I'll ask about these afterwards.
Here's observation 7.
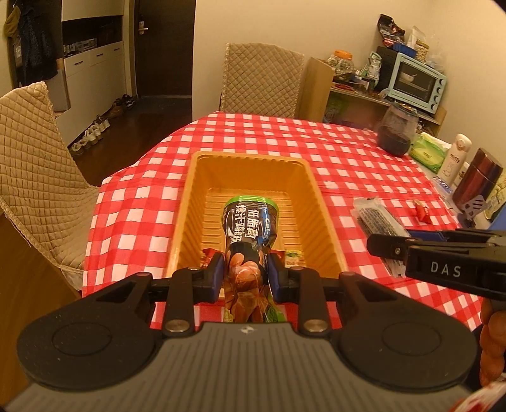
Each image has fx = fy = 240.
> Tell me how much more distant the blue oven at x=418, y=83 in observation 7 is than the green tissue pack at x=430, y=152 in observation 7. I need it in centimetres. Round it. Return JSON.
{"result_cm": 42}
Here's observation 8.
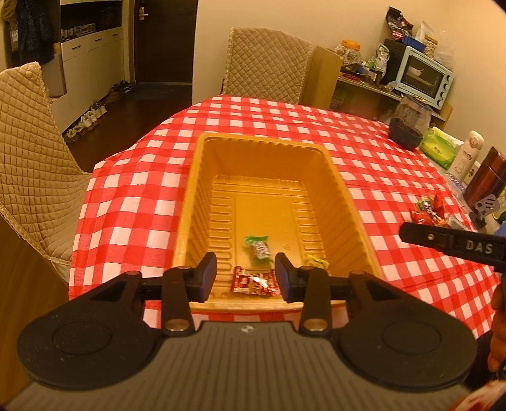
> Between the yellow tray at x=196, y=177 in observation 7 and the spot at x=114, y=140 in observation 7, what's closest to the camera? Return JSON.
{"result": "yellow tray at x=196, y=177 in observation 7"}
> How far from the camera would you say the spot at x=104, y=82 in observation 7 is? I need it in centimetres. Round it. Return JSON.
{"result_cm": 209}
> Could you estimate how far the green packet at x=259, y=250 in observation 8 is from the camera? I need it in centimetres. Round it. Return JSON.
{"result_cm": 28}
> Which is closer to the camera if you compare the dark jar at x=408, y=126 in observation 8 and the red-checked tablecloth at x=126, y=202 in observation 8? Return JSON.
{"result": "red-checked tablecloth"}
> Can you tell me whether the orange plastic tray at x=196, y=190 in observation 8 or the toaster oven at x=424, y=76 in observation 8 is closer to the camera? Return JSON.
{"result": "orange plastic tray"}
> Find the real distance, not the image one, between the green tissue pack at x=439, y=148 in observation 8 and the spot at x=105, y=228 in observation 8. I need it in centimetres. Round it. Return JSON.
{"result_cm": 95}
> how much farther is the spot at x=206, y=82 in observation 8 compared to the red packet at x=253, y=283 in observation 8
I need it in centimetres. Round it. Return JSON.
{"result_cm": 111}
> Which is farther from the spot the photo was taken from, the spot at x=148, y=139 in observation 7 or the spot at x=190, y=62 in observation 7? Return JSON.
{"result": "spot at x=190, y=62 in observation 7"}
